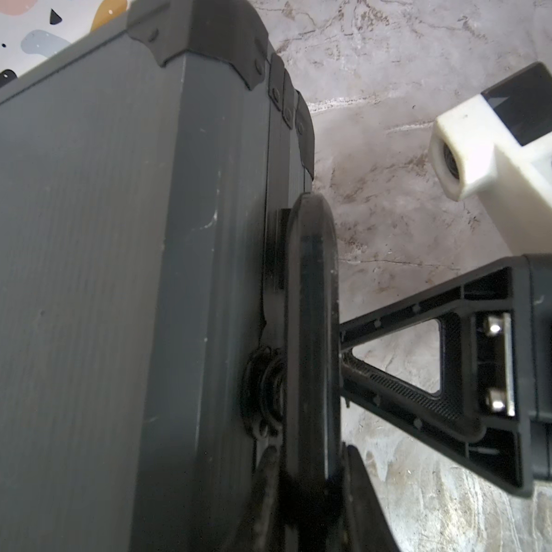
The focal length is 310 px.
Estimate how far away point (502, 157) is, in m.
0.123
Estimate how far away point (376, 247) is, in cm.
26.0
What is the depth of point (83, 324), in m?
0.102
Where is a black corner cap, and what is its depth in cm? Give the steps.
Position in the image: (530, 104)
Edge pixels: (511, 76), (549, 132)
Apparent size = sqrt((549 - 511)**2 + (132 - 76)**2) = 68 px
Actual size ~ 2.7 cm
Distance = focal length * actual size / apparent size = 310 * 2.7 / 68 = 12.3 cm
